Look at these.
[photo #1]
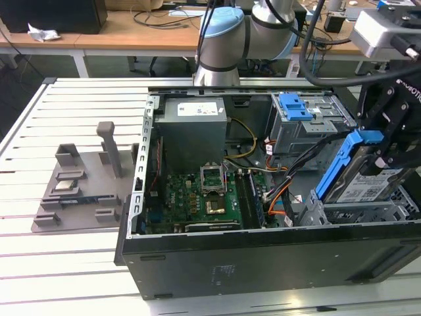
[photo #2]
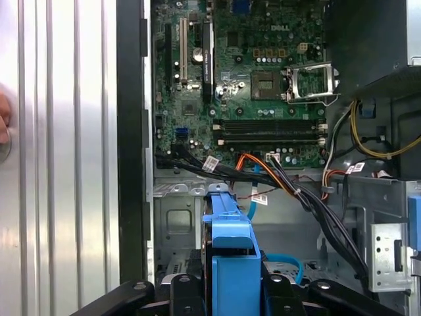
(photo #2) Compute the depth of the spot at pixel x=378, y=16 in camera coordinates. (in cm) 27.3cm
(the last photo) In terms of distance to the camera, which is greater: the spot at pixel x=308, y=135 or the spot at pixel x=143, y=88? the spot at pixel x=308, y=135
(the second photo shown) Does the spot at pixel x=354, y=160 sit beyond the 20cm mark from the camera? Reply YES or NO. YES
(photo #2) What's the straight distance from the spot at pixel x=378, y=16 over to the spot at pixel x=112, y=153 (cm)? 36.7cm
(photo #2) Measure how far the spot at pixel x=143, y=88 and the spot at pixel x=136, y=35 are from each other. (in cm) 4.3cm
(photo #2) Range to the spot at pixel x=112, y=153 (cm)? 38.3cm
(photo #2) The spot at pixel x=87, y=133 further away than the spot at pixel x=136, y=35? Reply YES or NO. YES
